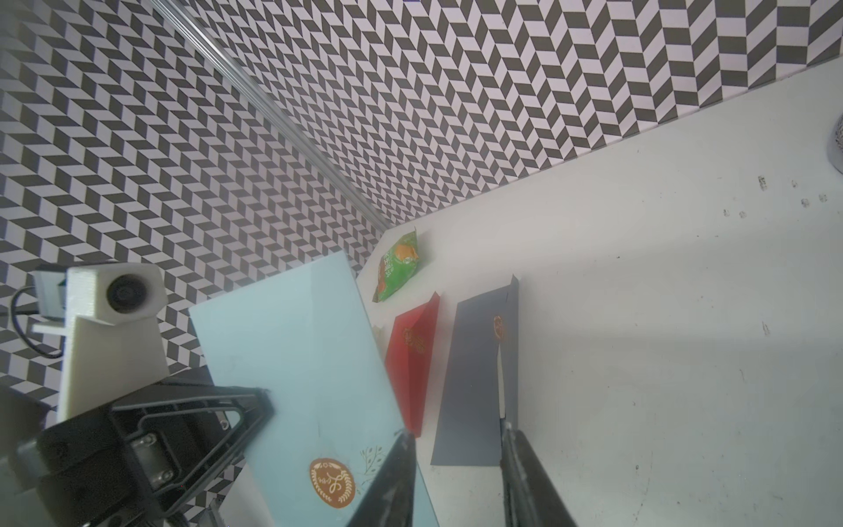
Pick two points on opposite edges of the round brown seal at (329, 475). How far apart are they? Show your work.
Actual size ≈ 2.9 cm
Opposite edges: (321, 458), (344, 505)
Size in the image = √((344 - 321)² + (505 - 458)²) = 52 px
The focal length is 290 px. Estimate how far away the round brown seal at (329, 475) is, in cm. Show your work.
Distance from the camera = focal length × actual size / size in the image = 290 × 2.9 / 52 = 16.2 cm
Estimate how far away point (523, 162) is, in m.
0.564
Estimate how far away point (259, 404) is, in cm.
15.9
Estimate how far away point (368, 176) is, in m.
0.784
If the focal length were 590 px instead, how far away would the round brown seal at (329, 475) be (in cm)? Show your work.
Distance from the camera = focal length × actual size / size in the image = 590 × 2.9 / 52 = 32.9 cm
